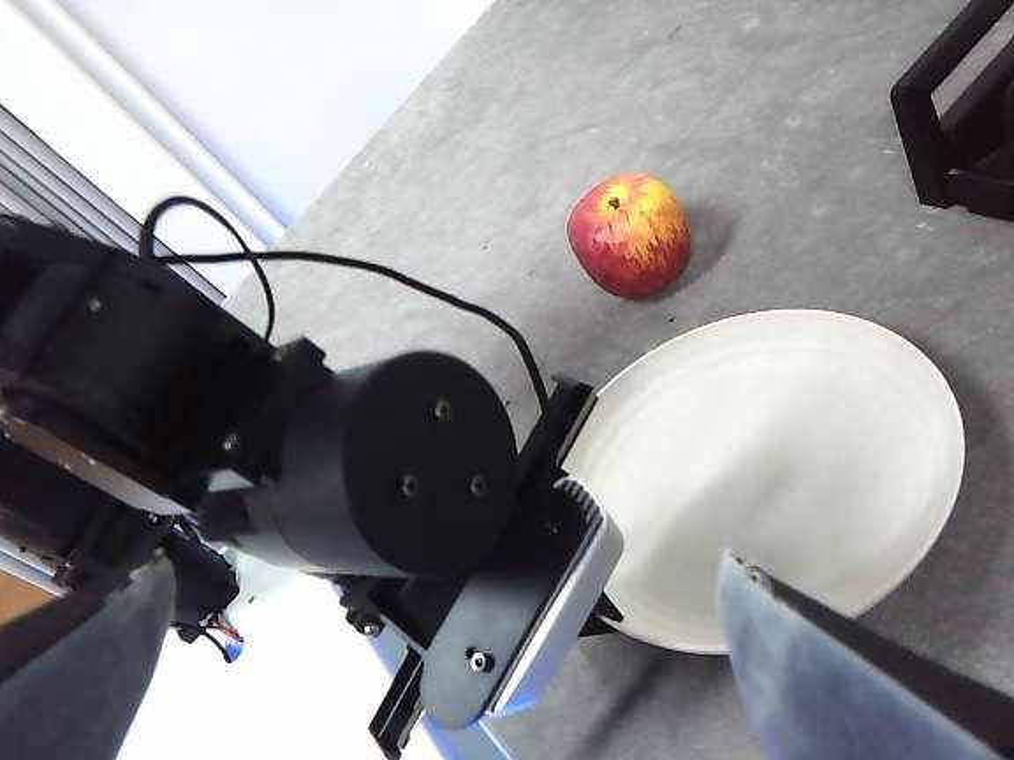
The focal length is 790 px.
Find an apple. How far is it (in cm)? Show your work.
Pixel: (627, 234)
Edges: (595, 187), (670, 283)
Size in pixels = sqrt((670 - 595)**2 + (283 - 187)**2) = 122 px
Actual size ~ 7.8 cm
Distance from the camera = focal length * actual size / size in pixels = 790 * 7.8 / 122 = 50.5 cm
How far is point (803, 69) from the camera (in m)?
0.552
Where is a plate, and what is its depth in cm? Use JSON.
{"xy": [786, 465], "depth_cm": 39.9}
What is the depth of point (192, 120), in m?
1.398
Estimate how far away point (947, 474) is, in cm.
33.3
